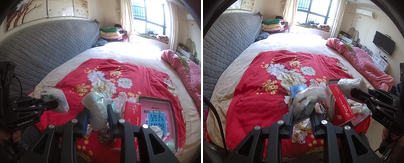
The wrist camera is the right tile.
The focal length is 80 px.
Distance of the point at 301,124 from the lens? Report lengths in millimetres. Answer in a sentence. The point at 301,124 sits 248 mm from the camera.
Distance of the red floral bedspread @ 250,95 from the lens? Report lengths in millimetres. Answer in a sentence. The red floral bedspread @ 250,95 sits 315 mm from the camera.
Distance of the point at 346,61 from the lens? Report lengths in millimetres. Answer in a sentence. The point at 346,61 sits 848 mm from the camera.
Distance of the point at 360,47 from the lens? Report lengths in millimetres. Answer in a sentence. The point at 360,47 sits 1912 mm from the camera.
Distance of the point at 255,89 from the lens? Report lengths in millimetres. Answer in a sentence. The point at 255,89 sits 349 mm from the camera.
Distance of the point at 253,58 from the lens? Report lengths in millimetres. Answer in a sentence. The point at 253,58 sits 545 mm from the camera.
